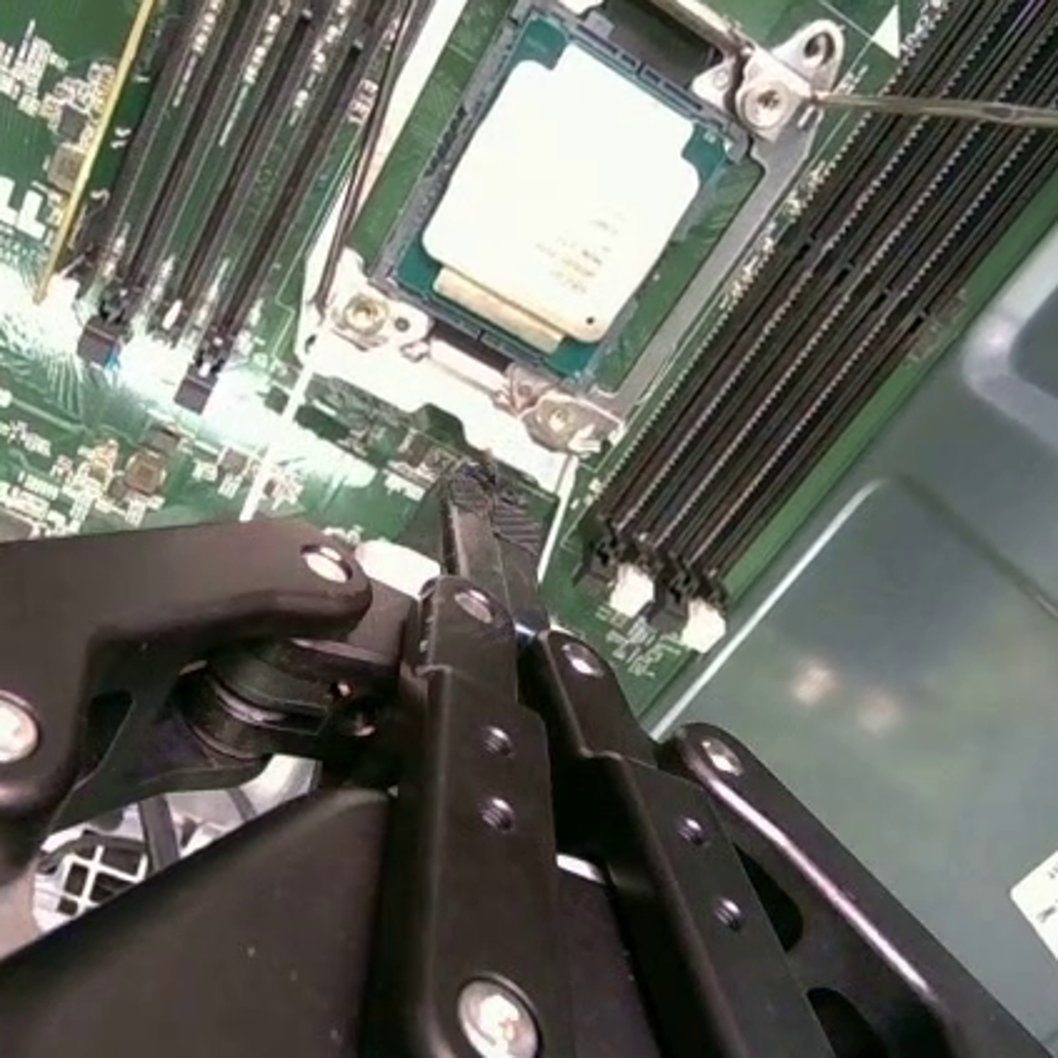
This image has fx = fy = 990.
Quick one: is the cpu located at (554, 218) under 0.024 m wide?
No

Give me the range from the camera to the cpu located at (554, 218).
0.188 m

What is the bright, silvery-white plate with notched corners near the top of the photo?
a computer processor (CPU)

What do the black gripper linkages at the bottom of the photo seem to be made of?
black-coated metal

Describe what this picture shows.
A black robotic gripper reaches over a green computer motherboard with a processor in its socket, long dark memory slots on both sides, and a gray metal panel at the right.

